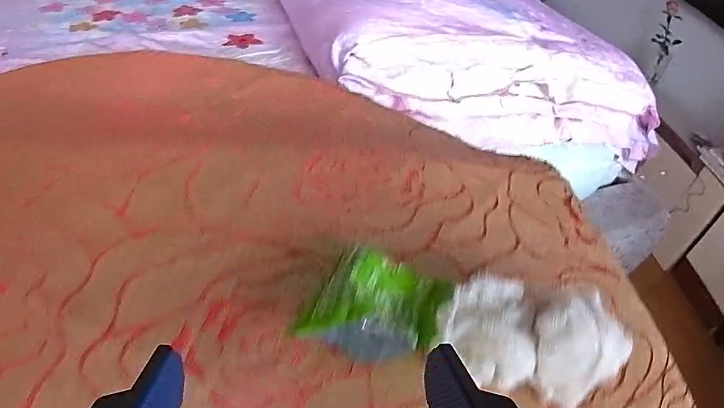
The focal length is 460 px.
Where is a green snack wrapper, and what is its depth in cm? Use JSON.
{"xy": [377, 308], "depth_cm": 16.2}
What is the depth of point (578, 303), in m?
0.154
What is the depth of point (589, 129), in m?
0.722
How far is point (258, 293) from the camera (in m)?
0.186
